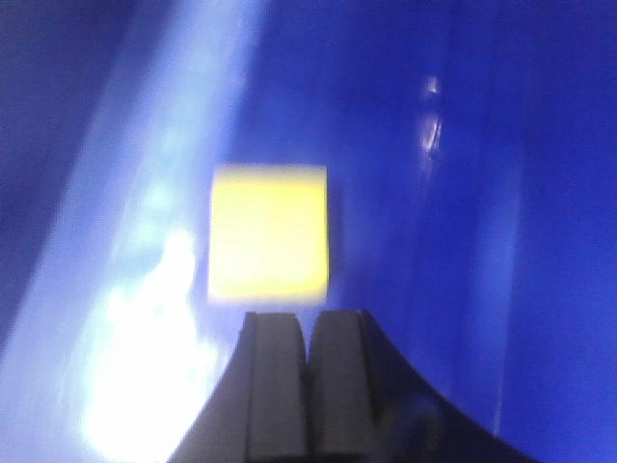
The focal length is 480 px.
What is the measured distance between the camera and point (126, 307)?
0.271m

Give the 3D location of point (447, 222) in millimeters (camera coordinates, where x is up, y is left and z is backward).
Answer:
(-4, -87, -300)

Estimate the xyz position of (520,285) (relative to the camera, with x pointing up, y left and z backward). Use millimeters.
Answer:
(-41, -126, -286)

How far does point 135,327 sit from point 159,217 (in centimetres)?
6.5

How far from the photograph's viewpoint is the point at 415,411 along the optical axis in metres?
0.071

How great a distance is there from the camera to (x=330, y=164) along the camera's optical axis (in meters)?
0.311

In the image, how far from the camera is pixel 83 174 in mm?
295

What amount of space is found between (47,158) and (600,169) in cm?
30.8

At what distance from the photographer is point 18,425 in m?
0.251

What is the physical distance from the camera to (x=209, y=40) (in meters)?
0.333

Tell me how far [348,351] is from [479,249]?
0.233m

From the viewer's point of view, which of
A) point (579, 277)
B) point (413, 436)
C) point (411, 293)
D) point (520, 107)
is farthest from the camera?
point (520, 107)

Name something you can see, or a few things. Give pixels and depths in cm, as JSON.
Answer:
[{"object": "yellow foam block", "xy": [268, 233], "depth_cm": 22.6}, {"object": "bin", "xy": [463, 193], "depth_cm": 30.3}]

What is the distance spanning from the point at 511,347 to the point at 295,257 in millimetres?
143

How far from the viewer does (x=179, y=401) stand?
0.254 metres

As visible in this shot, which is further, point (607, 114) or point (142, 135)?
point (142, 135)

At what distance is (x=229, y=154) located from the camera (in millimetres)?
308

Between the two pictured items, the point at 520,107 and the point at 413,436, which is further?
the point at 520,107
